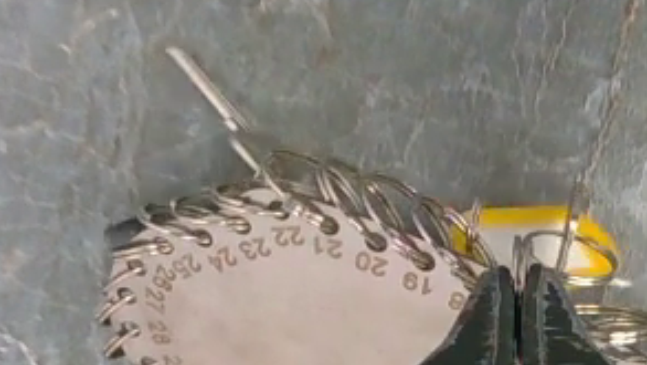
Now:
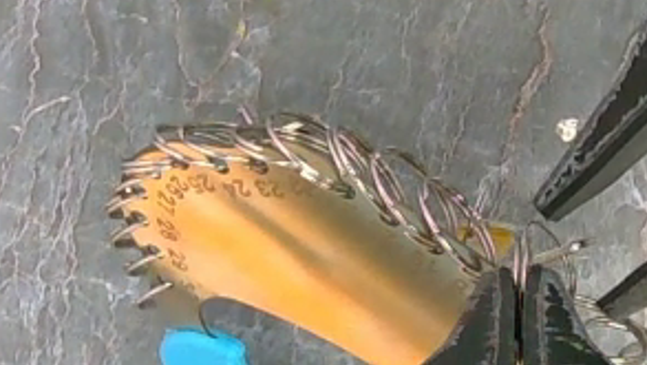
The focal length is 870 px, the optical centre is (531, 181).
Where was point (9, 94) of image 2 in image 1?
[55, 9]
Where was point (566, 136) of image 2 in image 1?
out of view
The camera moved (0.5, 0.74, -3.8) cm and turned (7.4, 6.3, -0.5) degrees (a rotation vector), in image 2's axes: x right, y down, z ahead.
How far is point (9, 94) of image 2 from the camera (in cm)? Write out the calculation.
Same point in image 1: (55, 9)
Lens distortion: small
With the camera's turn undone = (55, 9) rotated by (-7.4, -6.3, 0.5) degrees = (-66, 111)
Shift in x = -66 - 9 = -75 px
Pixels from centre = -66 - 531 = -597 px
Depth = (focal length * move right - pixels from centre * move ahead) / shift = (870 * 0.5 - (-597) * (-3.8)) / (-75) = (435 - 2268.6) / (-75) = -1833.6 / (-75) = 24.4 cm
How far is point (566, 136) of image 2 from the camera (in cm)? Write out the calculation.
Same point in image 1: out of view, so can't triangulate
Depth: about 26.5 cm
